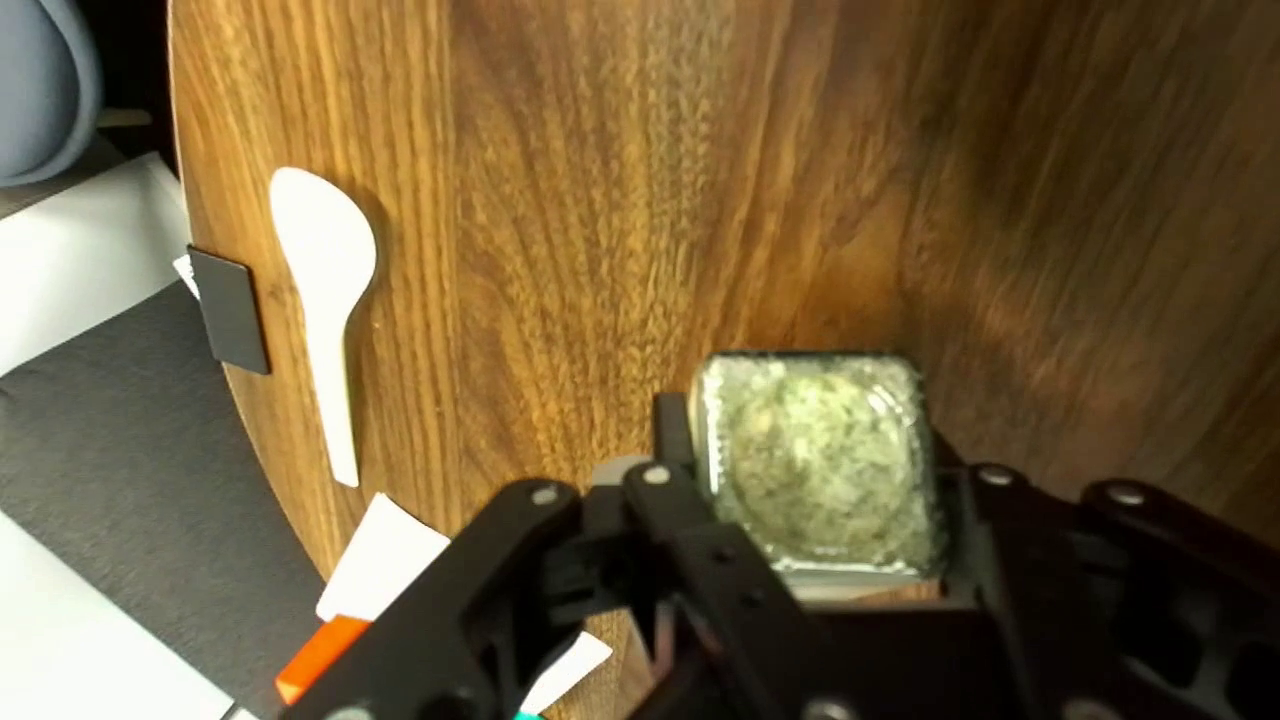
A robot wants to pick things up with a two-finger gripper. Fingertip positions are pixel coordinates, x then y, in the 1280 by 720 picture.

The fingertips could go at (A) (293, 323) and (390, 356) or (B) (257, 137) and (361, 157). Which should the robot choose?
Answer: A

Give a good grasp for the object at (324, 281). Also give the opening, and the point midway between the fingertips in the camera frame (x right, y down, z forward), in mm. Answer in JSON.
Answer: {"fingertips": [[296, 326], [386, 353]], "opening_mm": 38, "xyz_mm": [-110, -8, 265]}

